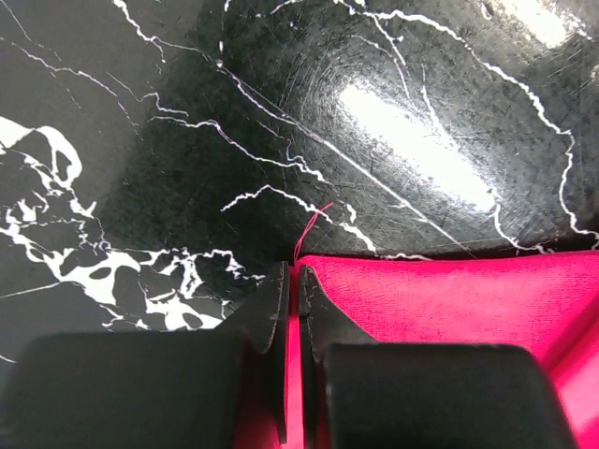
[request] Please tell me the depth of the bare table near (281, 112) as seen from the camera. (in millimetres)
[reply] roughly 131 millimetres
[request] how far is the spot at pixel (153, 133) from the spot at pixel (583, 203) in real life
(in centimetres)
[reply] roughly 17.3 centimetres
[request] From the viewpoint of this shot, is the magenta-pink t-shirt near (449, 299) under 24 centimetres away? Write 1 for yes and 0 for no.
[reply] 1
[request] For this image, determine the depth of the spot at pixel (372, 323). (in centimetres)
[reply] roughly 16.2 centimetres
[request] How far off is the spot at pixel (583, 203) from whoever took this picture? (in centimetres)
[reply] roughly 14.9 centimetres
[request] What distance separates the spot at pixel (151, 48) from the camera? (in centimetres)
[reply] roughly 12.2 centimetres
